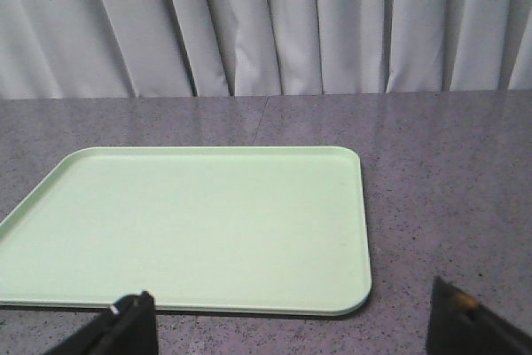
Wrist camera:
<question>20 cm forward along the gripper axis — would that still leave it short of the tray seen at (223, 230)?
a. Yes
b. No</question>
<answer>a. Yes</answer>
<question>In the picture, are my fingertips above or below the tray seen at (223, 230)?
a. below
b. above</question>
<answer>a. below</answer>
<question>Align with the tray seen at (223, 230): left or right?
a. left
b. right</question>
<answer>a. left</answer>
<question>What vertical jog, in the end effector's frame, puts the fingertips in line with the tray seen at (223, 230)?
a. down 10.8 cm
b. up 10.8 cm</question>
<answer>a. down 10.8 cm</answer>
